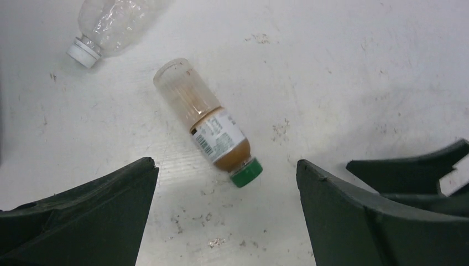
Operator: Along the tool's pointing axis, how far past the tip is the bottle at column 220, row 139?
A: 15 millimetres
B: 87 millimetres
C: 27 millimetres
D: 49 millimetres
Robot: B
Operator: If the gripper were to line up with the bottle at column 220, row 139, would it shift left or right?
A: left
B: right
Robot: A
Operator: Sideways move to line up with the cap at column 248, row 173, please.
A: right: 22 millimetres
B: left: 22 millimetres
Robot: A
